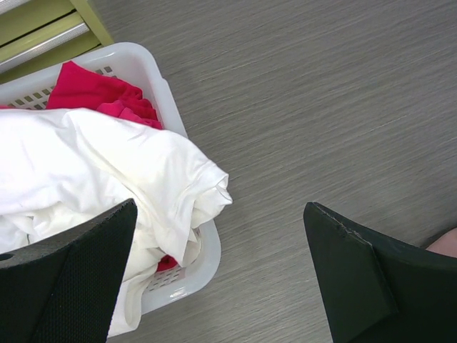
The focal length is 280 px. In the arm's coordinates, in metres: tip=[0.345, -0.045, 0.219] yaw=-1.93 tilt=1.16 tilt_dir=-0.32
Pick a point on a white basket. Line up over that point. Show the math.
White basket: at (126, 61)
Where the gripper would land: (238, 234)
Error right in the picture ≈ -0.115 m
Error up in the picture ≈ 0.176 m
Picture right, in the arm's axes = (cos(yaw), sin(yaw)) = (cos(-1.93), sin(-1.93)) = (-0.352, -0.936)
Picture up, in the arm's axes = (-sin(yaw), cos(yaw)) = (0.936, -0.352)
Move = error right · picture right + error up · picture up = -0.115 · (-0.352, -0.936) + 0.176 · (0.936, -0.352) = (0.205, 0.046) m
Goal = tip + move = (0.345, -0.045) + (0.205, 0.046) = (0.550, 0.001) m
Distance to move = √(0.205² + 0.046²) = 0.210 m
Lined up already (within 0.02 m)? 0.210 ≥ 0.02, so no
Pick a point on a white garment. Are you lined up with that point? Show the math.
White garment: at (72, 163)
Where the gripper would land: (238, 234)
Error right in the picture ≈ -0.126 m
Error up in the picture ≈ 0.045 m
Picture right, in the arm's axes = (cos(yaw), sin(yaw)) = (cos(-1.93), sin(-1.93)) = (-0.352, -0.936)
Picture up, in the arm's axes = (-sin(yaw), cos(yaw)) = (0.936, -0.352)
Move = error right · picture right + error up · picture up = -0.126 · (-0.352, -0.936) + 0.045 · (0.936, -0.352) = (0.086, 0.102) m
Goal = tip + move = (0.345, -0.045) + (0.086, 0.102) = (0.431, 0.057) m
Distance to move = √(0.086² + 0.102²) = 0.133 m
Lined up (within 0.02 m)? 0.133 ≥ 0.02, so no
